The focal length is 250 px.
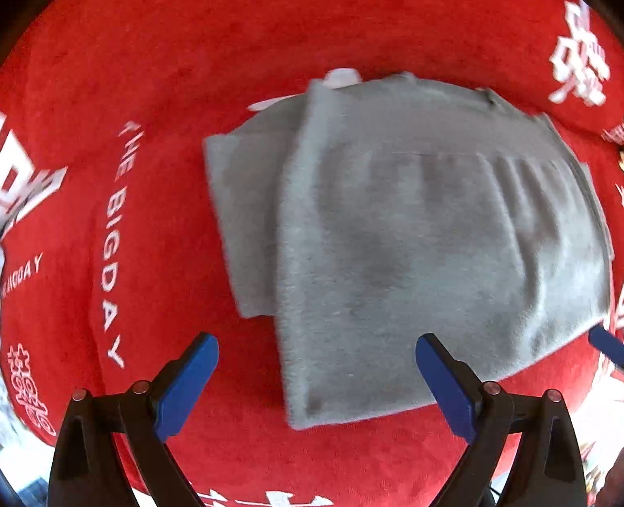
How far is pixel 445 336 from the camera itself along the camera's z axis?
168 millimetres

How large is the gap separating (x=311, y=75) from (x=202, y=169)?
142mm

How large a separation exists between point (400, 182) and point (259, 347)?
17.0cm

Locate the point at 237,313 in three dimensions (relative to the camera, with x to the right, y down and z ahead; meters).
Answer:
(-0.056, 0.044, 0.177)

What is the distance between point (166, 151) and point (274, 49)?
0.154 metres

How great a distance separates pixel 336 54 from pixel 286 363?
0.279 m

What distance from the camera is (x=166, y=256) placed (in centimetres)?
19.2

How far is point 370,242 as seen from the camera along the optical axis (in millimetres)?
182

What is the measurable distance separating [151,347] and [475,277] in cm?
28.9

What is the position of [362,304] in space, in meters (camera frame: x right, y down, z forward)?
(0.036, 0.037, 0.174)

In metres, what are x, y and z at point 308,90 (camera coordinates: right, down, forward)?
(-0.004, -0.166, 0.214)

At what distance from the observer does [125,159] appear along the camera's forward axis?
0.226 meters

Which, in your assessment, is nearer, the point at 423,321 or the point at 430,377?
the point at 430,377

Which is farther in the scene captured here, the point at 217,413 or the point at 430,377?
the point at 217,413

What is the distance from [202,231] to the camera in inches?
7.59

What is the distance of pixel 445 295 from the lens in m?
0.174

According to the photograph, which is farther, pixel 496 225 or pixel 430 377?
pixel 496 225

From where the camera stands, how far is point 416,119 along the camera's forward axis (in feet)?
0.675

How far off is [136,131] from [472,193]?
1.236ft

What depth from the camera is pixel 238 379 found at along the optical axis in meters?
0.168

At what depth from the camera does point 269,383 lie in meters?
0.166
